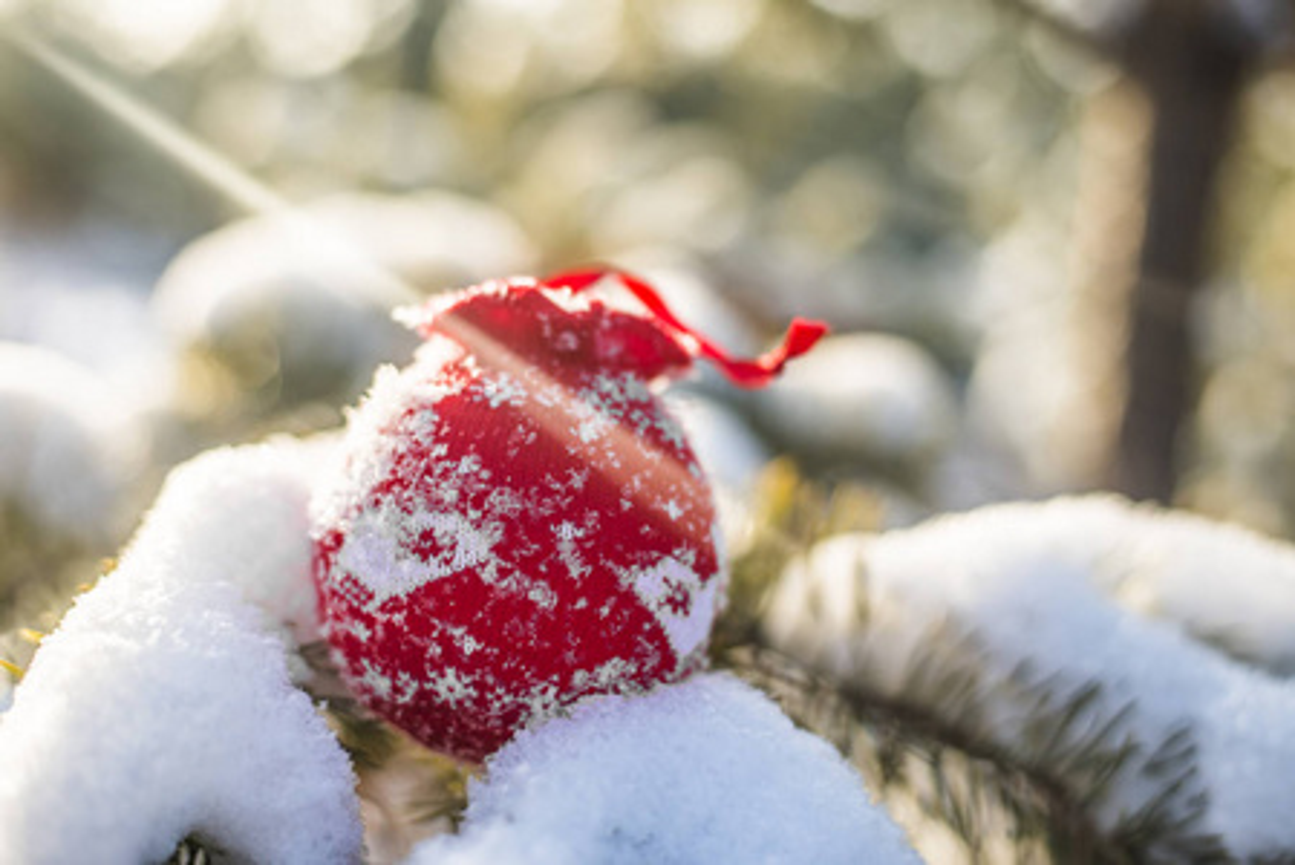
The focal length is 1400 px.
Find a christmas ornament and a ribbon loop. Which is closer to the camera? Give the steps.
Christmas ornament: pixel (523, 514), depth: about 25.0 cm
Ribbon loop: pixel (693, 338), depth: about 27.8 cm
Depths: 25.0 < 27.8
Closer to the camera: christmas ornament
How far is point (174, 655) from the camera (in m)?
0.234
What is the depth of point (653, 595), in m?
0.254
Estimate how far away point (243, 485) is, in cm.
27.8
